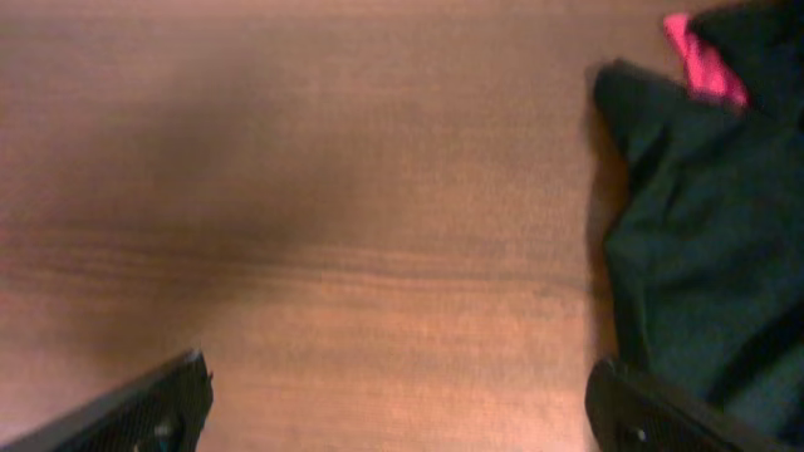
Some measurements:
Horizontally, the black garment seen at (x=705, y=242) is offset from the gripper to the right.
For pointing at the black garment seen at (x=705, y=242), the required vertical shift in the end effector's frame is down.
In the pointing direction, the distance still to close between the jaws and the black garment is 0.178 m.
